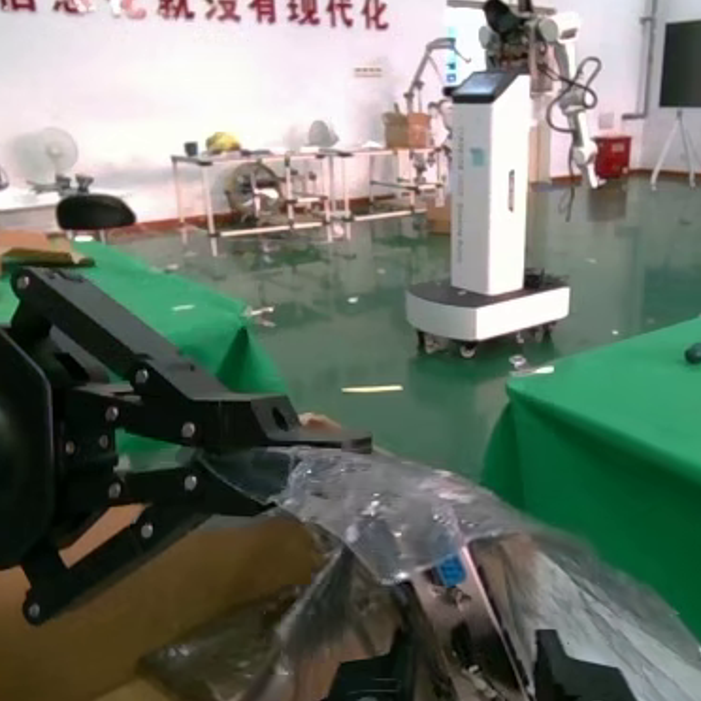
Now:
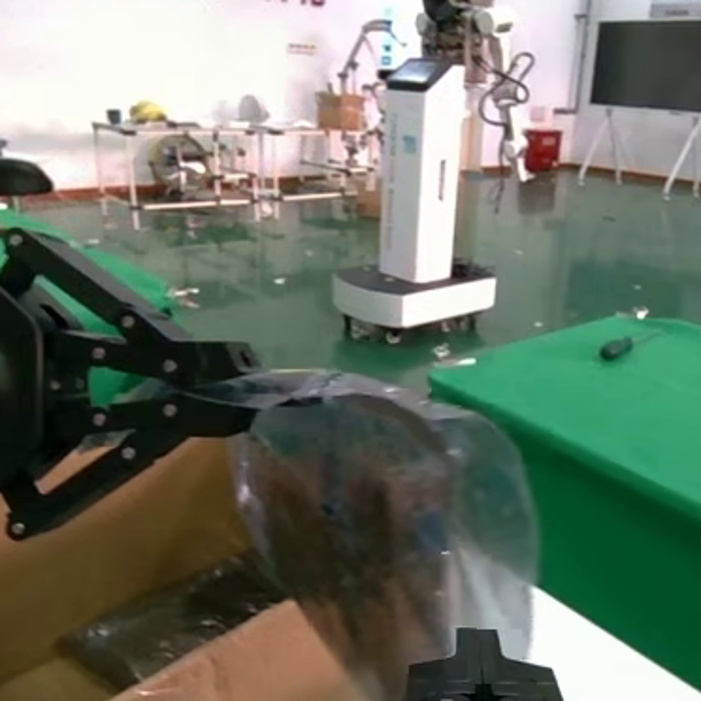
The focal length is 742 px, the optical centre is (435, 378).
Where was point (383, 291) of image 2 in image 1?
[456, 304]
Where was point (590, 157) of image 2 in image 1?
[662, 161]
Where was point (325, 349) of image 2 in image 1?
[399, 365]
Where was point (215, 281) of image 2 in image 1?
[290, 303]
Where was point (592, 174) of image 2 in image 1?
[664, 178]
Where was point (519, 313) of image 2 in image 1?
[595, 322]
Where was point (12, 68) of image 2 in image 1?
[96, 110]
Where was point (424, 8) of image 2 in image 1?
[487, 21]
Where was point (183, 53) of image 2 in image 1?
[254, 84]
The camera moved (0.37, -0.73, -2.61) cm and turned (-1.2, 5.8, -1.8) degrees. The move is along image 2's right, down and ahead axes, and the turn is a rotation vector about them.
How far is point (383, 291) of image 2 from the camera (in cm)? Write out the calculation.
In image 1: (456, 304)
Lens distortion: small
Without the rotation = (456, 304) rotated by (1.2, -5.8, 1.8) degrees = (383, 288)
Disparity in y = 288 - 291 = -3 px, too small to triangulate
Estimated depth ≈ 315.8 cm
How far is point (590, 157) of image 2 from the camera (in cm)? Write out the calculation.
In image 1: (662, 161)
Lens distortion: small
Without the rotation = (662, 161) rotated by (1.2, -5.8, 1.8) degrees = (590, 156)
Disparity in y = 156 - 157 = -1 px, too small to triangulate
Estimated depth ≈ 737.8 cm
